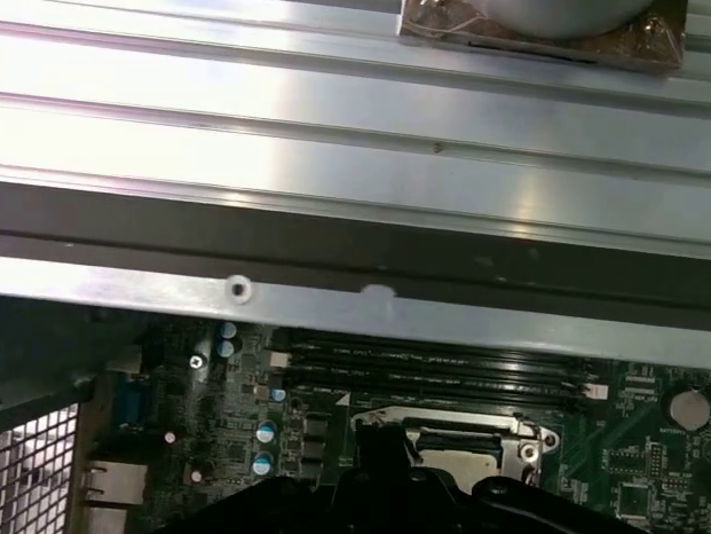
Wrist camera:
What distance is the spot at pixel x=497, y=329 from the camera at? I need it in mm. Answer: 76 millimetres
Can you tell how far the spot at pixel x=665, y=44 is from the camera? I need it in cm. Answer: 25.3 centimetres
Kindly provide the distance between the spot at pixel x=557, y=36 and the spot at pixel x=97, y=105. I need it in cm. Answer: 25.5 centimetres
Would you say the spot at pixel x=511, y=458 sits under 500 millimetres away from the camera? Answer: yes
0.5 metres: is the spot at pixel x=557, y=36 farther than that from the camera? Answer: no
